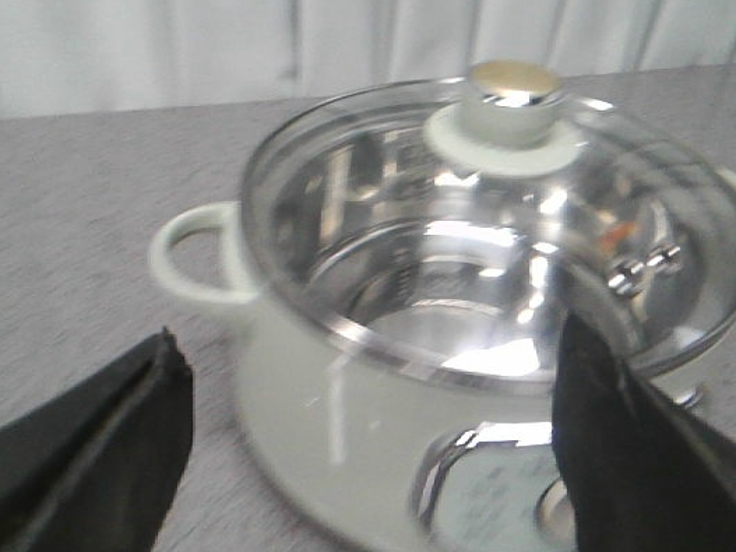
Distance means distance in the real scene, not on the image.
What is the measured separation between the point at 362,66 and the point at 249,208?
17.02 inches

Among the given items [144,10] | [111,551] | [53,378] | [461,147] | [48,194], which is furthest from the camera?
[144,10]

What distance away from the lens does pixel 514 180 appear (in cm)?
28.8

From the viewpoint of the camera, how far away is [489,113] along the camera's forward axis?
0.926 feet

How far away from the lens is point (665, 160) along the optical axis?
353 mm

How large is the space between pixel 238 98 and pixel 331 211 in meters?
0.35

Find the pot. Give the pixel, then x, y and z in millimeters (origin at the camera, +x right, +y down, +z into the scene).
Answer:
(363, 446), at (-1, 66, 270)

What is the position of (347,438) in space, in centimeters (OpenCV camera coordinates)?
(-0.8, 6.3, 27.2)

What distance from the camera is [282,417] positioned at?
296mm

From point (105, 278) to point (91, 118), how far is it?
0.820 feet

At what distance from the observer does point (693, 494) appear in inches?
3.07

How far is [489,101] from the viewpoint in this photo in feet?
0.92

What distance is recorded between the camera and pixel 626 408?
0.304 ft

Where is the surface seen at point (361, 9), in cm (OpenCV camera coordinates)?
(-0.7, -25.9, 65.3)

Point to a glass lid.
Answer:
(503, 229)

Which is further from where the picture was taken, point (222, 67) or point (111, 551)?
point (222, 67)

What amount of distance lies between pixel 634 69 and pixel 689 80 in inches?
2.44

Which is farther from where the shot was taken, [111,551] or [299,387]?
[299,387]

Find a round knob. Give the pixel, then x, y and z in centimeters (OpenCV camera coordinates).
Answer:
(511,99), at (5.9, -7.2, 27.7)

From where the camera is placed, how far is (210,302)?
28.6 cm
